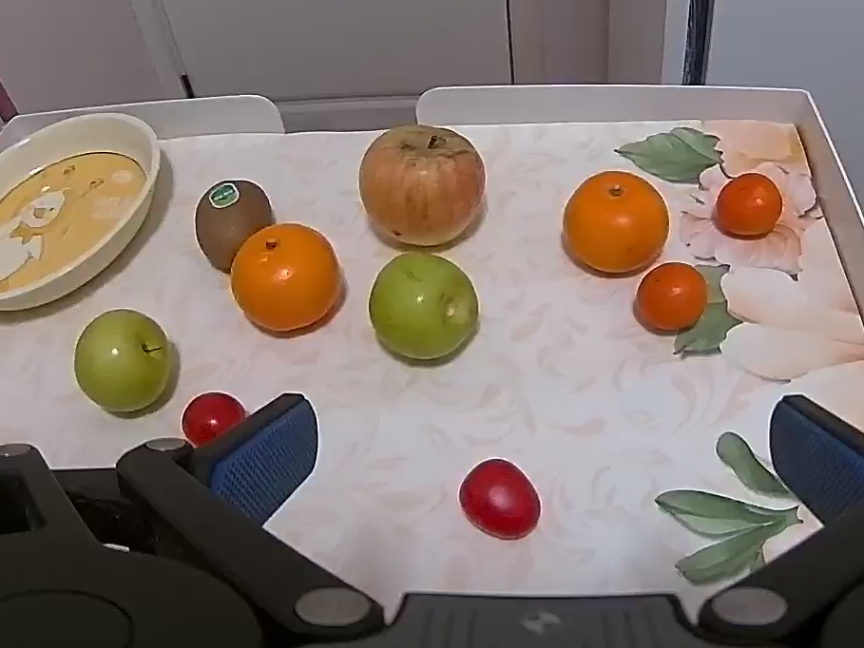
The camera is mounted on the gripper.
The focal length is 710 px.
> The green apple at 425,312 less wide than 40 millimeters?
nope
> What's the depth to the kiwi at 235,209? No need to be exact.
Its depth is about 396 millimeters.
